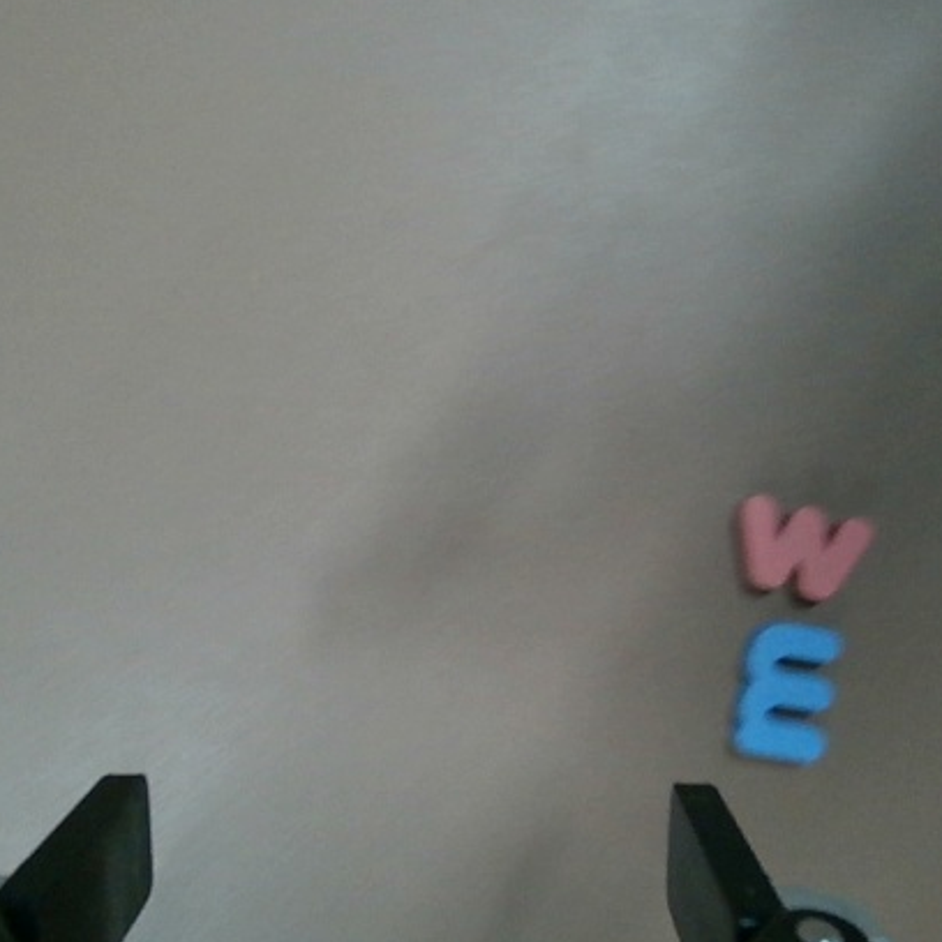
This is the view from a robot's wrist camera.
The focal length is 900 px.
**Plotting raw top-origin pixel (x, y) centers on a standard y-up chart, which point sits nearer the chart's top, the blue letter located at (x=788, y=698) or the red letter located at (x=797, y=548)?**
the blue letter

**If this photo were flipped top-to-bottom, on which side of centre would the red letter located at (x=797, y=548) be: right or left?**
right

